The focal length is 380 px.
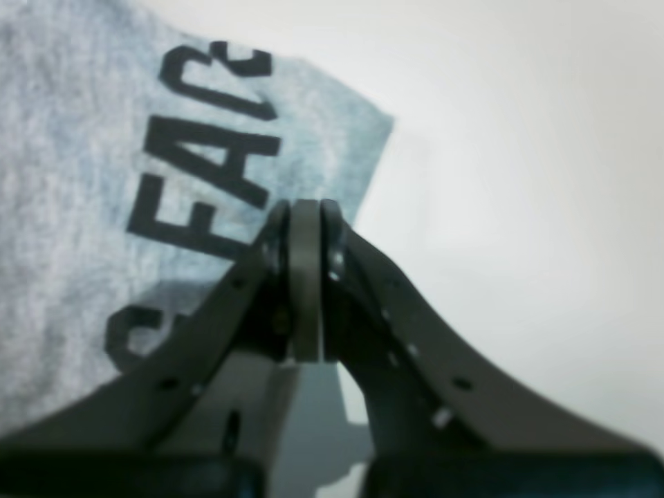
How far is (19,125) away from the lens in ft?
0.429

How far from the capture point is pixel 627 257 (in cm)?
16.6

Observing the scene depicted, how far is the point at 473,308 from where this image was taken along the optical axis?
0.522 ft

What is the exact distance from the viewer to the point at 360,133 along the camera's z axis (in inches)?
5.81

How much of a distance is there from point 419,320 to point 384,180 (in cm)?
8.9

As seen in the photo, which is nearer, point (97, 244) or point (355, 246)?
point (355, 246)

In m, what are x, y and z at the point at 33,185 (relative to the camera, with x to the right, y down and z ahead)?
(-0.100, -0.021, 0.128)

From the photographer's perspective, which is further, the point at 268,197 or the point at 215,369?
the point at 268,197

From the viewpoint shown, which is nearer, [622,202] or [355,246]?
[355,246]

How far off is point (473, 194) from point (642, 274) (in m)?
0.089

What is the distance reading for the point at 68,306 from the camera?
0.128m

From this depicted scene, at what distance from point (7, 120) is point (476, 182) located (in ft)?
0.572

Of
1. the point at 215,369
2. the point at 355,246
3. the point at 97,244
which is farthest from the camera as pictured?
the point at 97,244

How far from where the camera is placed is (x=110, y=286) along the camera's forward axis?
130mm

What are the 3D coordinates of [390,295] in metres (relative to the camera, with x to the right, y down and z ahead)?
(0.012, 0.010, 0.079)

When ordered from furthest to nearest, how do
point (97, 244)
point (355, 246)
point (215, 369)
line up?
point (97, 244) → point (355, 246) → point (215, 369)

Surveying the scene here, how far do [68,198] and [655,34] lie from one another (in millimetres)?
248

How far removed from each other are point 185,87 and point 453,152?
0.347 feet

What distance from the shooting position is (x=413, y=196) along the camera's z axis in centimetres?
15.4

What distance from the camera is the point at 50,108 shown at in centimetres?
13.3

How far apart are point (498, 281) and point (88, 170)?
163 mm

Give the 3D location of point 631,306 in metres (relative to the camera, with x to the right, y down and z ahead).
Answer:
(0.135, 0.026, 0.167)

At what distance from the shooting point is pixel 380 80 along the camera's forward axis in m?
0.150
